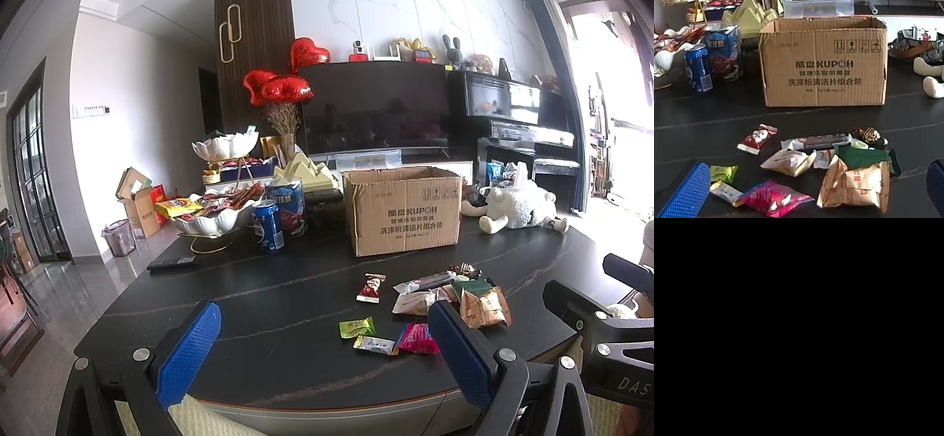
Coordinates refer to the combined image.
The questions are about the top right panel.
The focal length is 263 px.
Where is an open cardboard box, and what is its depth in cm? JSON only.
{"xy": [823, 64], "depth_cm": 46.7}
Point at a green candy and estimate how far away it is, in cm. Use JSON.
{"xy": [722, 173], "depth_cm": 33.0}
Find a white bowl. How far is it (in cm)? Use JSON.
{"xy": [658, 59], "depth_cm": 54.7}
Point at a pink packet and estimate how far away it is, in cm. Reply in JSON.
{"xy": [779, 199], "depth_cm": 27.2}
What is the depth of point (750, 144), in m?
0.39
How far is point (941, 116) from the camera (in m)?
0.46
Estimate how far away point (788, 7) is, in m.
0.73
